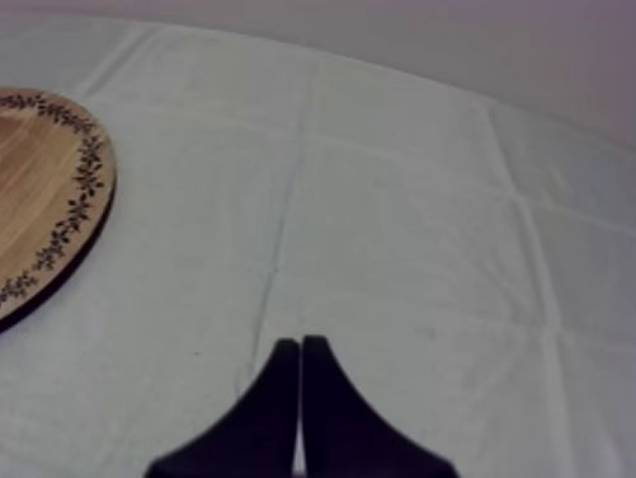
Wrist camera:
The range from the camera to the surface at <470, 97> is 600 millimetres.
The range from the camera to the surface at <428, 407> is 294 millimetres.
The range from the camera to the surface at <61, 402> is 239 millimetres.
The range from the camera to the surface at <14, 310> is 259 millimetres.
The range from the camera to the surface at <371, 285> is 352 millimetres.
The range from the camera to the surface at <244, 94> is 493 millimetres.
